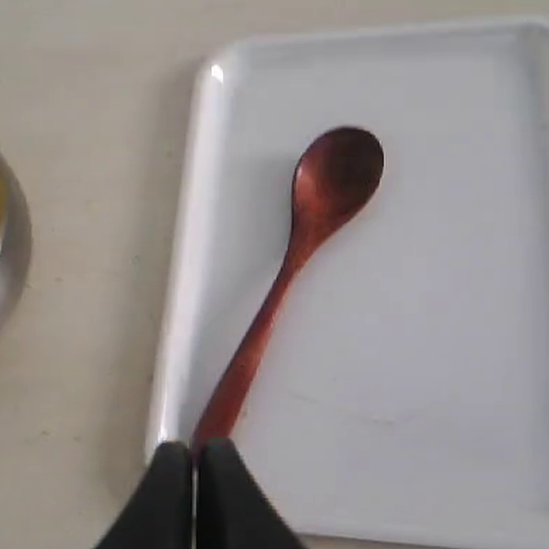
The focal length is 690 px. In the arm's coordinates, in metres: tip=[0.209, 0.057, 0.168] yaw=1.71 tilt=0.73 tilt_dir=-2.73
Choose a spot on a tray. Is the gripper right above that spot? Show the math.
Tray: at (443, 398)
Spot straight below the gripper: (289, 532)
Gap right in the picture ≈ 0.067 m
Gap up in the picture ≈ 0.055 m
Picture right, in the arm's axes = (cos(yaw), sin(yaw)) = (cos(1.71), sin(1.71)) = (-0.139, 0.990)
Picture up, in the arm's axes = (-sin(yaw), cos(yaw)) = (-0.990, -0.139)
Move = gap right × picture right + gap up × picture up = 0.067 × (-0.139, 0.990) + 0.055 × (-0.990, -0.139) = (-0.064, 0.059) m
Target = tip + move = (0.209, 0.057) + (-0.064, 0.059) = (0.145, 0.116) m
Length of the move = √((-0.064)² + 0.059²) = 0.087 m
Lined up (within 0.02 m)? 0.087 ≥ 0.02, so no
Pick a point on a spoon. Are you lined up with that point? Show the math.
Spoon: at (339, 170)
Spot straight below the gripper: (289, 532)
Gap right in the picture ≈ 0.030 m
Gap up in the picture ≈ 0.170 m
Picture right, in the arm's axes = (cos(yaw), sin(yaw)) = (cos(1.71), sin(1.71)) = (-0.139, 0.990)
Picture up, in the arm's axes = (-sin(yaw), cos(yaw)) = (-0.990, -0.139)
Move = gap right × picture right + gap up × picture up = 0.030 × (-0.139, 0.990) + 0.170 × (-0.990, -0.139) = (-0.172, 0.006) m
Target = tip + move = (0.209, 0.057) + (-0.172, 0.006) = (0.037, 0.063) m
Length of the move = √((-0.172)² + 0.006²) = 0.172 m
Lined up (within 0.02 m)? 0.172 ≥ 0.02, so no
